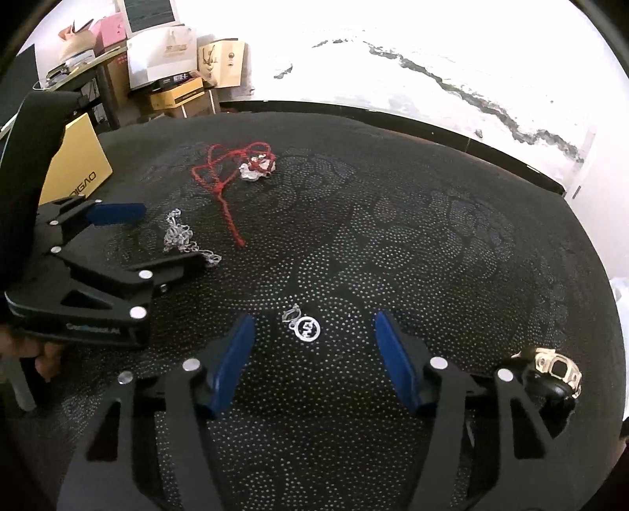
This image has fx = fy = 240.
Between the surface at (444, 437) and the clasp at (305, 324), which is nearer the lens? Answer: surface at (444, 437)
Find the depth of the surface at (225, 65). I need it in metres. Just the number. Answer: 1.048
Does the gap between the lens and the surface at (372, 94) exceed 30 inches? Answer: yep
